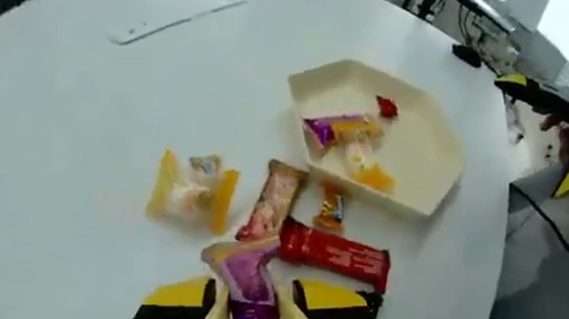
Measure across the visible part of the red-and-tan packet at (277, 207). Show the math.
Real size ≈ 2.6 cm
Edge pixels: (258, 199), (288, 213)
Size in pixels = √((288 − 258)² + (213 − 199)²) = 33 px
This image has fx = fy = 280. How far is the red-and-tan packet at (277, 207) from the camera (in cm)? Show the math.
Distance from the camera = focal length × real size / size in pixels = 280 × 2.6 / 33 = 22.1 cm
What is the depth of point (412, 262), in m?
0.203
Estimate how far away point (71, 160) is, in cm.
23.5
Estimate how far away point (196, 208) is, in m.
0.189
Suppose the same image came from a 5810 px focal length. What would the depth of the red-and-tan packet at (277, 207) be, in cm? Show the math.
Distance from the camera = focal length × real size / size in pixels = 5810 × 2.6 / 33 = 457.8 cm
